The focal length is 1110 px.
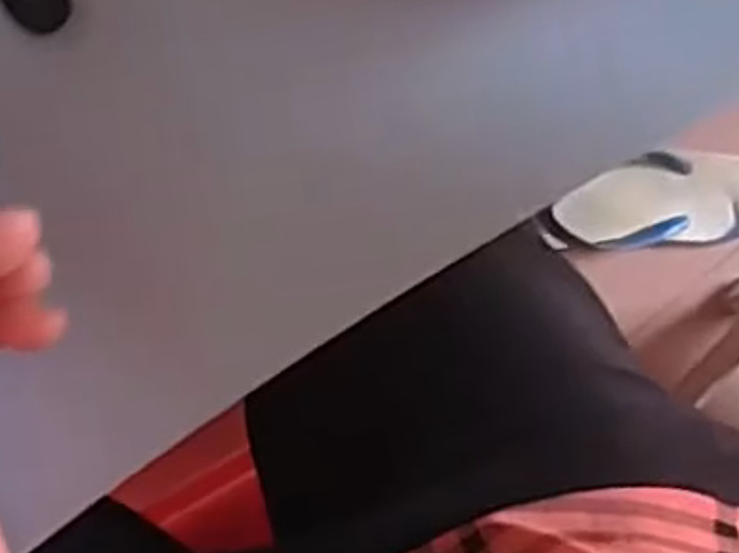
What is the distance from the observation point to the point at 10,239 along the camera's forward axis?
0.845 ft

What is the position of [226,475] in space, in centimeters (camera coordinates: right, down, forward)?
(-7.3, 10.1, 55.2)

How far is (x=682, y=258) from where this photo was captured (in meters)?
1.03

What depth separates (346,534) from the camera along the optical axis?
1.651ft

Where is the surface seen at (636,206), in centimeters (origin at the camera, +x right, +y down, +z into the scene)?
(22.5, -5.7, 101.8)

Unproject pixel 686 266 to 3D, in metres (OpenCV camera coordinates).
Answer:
(0.271, -0.005, 1.031)

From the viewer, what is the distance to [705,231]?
1037 millimetres

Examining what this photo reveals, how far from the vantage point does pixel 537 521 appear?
0.42 m

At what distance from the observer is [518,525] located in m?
0.41

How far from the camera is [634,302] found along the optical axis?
1016 millimetres

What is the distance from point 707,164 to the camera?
3.395ft

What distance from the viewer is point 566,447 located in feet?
1.58
